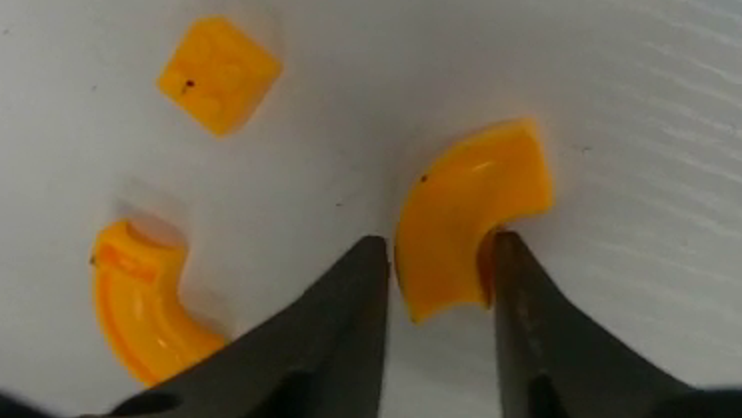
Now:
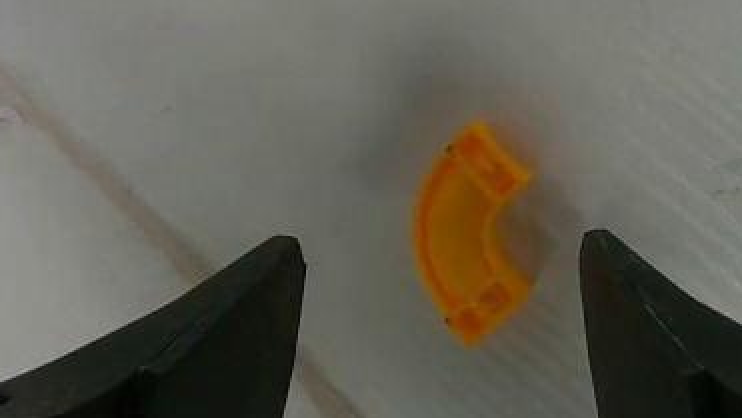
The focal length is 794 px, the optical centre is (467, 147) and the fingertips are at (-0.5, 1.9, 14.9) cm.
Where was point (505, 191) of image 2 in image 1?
[152, 278]
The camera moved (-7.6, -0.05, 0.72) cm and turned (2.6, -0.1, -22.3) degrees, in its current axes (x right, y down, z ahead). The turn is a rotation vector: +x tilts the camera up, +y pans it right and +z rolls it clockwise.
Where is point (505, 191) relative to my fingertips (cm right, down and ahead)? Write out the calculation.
Match in image 1: (152, 278)
Lens distortion: small
With the camera's turn undone = (152, 278) rotated by (-2.6, 0.1, 22.3) degrees = (119, 184)
Shift in x = 119 − 505 = -386 px
Pixels from centre = 119 − 467 = -348 px
Depth = (focal length × move right − pixels from centre × move ahead) ÷ shift = (794 × (-7.6) − (-348) × 0.72) ÷ (-386) = (-6034.4 − (-250.56)) ÷ (-386) = -5783.84 ÷ (-386) = 15.0 cm
Right of the camera = (x − centre x) × depth ÷ focal length = (505 − 467) × 15.0 ÷ 794 = 0.7 cm
Down from the camera = (y − centre y) × depth ÷ focal length = (191 − 147) × 15.0 ÷ 794 = 0.8 cm
From the fingertips = (right, down, depth) − fingertips = (0.7, 0.8, 15.0) − (-0.5, 1.9, 14.9) = (1.2, -1.1, 0.1) cm
Between the fingers? maybe
